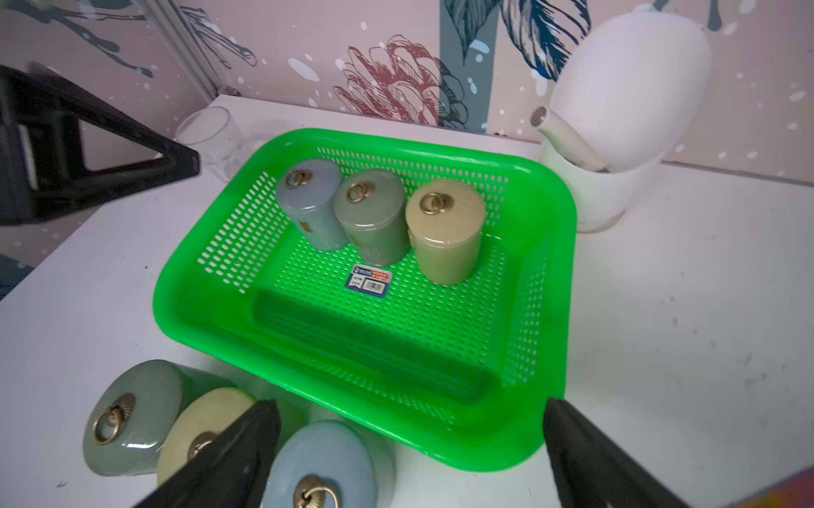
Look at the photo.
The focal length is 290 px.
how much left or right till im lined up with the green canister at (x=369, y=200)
Left 1.7 in.
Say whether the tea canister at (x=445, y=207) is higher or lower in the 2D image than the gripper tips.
Higher.
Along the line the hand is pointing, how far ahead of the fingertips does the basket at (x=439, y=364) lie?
6.3 in.
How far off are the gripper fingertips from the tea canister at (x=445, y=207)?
8.4 in.
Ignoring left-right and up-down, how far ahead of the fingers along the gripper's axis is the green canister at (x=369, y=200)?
9.1 in.
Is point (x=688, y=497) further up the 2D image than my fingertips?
No.
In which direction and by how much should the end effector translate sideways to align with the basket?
Right 1.3 in.
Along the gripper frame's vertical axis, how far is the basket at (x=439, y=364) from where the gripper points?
Down 5.8 in.
